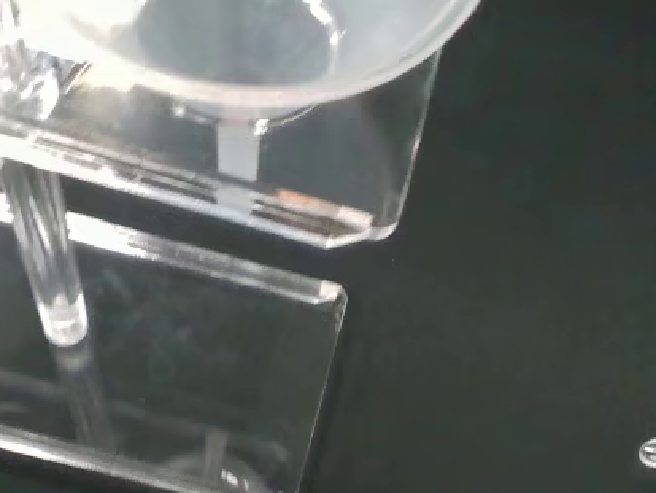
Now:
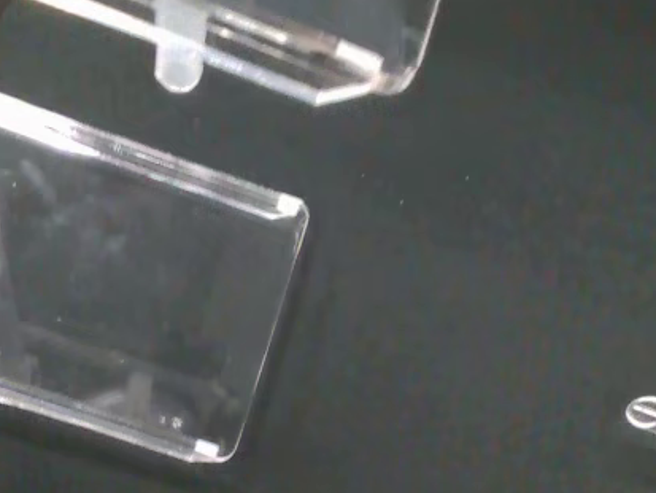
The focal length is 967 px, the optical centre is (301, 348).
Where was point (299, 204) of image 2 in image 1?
[338, 289]
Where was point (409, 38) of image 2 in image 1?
[391, 199]
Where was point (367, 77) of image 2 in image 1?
[362, 229]
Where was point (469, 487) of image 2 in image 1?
out of view
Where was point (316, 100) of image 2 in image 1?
[326, 245]
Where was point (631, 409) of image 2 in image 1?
[643, 450]
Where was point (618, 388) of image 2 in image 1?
[630, 432]
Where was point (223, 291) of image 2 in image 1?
[277, 366]
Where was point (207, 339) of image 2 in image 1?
[265, 408]
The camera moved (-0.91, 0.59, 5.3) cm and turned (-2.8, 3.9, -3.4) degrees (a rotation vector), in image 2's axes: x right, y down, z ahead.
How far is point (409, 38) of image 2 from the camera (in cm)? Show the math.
In image 1: (391, 199)
Lens distortion: small
Without the rotation = (391, 199) rotated by (2.8, -3.9, 3.4) degrees = (336, 155)
Disparity in y = 155 - 38 = 117 px
Pixels from centre = 155 - 348 = -193 px
Depth = (focal length · move down - pixels from centre · move ahead) / disparity = (967 · 0.59 - (-193) · 5.3) / 117 = (570.53 - (-1022.9)) / 117 = 1593.43 / 117 = 13.6 cm
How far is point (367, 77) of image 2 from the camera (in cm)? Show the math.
In image 1: (362, 229)
Lens distortion: small
Without the rotation = (362, 229) rotated by (2.8, -3.9, 3.4) degrees = (305, 183)
Disparity in y = 183 - 77 = 106 px
Pixels from centre = 183 - 348 = -165 px
Depth = (focal length · move down - pixels from centre · move ahead) / disparity = (967 · 0.59 - (-165) · 5.3) / 106 = (570.53 - (-874.5)) / 106 = 1445.03 / 106 = 13.6 cm
